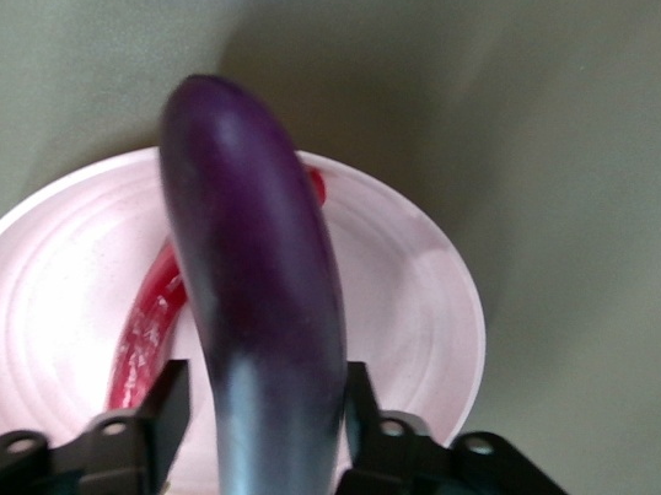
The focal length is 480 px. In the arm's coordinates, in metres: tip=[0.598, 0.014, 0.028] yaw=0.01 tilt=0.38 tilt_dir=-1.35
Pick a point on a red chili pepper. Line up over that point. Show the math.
Red chili pepper: pixel (145, 329)
Spot straight below the gripper: (266, 385)
Error right in the picture ≈ -0.039 m
Error up in the picture ≈ 0.021 m
Picture right, in the arm's axes = (cos(yaw), sin(yaw)) = (cos(0.01), sin(0.01)) = (1.000, 0.010)
Picture up, in the arm's axes = (-sin(yaw), cos(yaw)) = (-0.010, 1.000)
Move = error right · picture right + error up · picture up = -0.039 · (1.000, 0.010) + 0.021 · (-0.010, 1.000) = (-0.039, 0.021) m
New position = tip + move = (0.598, 0.014) + (-0.039, 0.021) = (0.559, 0.035) m
Distance to move = √((-0.039)² + 0.021²) = 0.044 m
Lined up before the move (within 0.02 m)? 0.044 ≥ 0.02, so no
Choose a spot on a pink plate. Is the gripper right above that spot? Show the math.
Pink plate: pixel (415, 311)
Spot straight below the gripper: (266, 385)
Error right in the picture ≈ 0.060 m
Error up in the picture ≈ 0.007 m
Picture right, in the arm's axes = (cos(yaw), sin(yaw)) = (cos(0.01), sin(0.01)) = (1.000, 0.010)
Picture up, in the arm's axes = (-sin(yaw), cos(yaw)) = (-0.010, 1.000)
Move = error right · picture right + error up · picture up = 0.060 · (1.000, 0.010) + 0.007 · (-0.010, 1.000) = (0.060, 0.008) m
New position = tip + move = (0.598, 0.014) + (0.060, 0.008) = (0.658, 0.022) m
Distance to move = √(0.060² + 0.008²) = 0.061 m
Lined up (within 0.02 m)? 0.061 ≥ 0.02, so no
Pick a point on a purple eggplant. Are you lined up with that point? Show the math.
Purple eggplant: pixel (250, 274)
Spot straight below the gripper: (266, 385)
Error right in the picture ≈ -0.001 m
Error up in the picture ≈ 0.060 m
Picture right, in the arm's axes = (cos(yaw), sin(yaw)) = (cos(0.01), sin(0.01)) = (1.000, 0.010)
Picture up, in the arm's axes = (-sin(yaw), cos(yaw)) = (-0.010, 1.000)
Move = error right · picture right + error up · picture up = -0.001 · (1.000, 0.010) + 0.060 · (-0.010, 1.000) = (-0.002, 0.060) m
New position = tip + move = (0.598, 0.014) + (-0.002, 0.060) = (0.596, 0.074) m
Distance to move = √((-0.002)² + 0.060²) = 0.060 m
Lined up (within 0.02 m)? 0.060 ≥ 0.02, so no
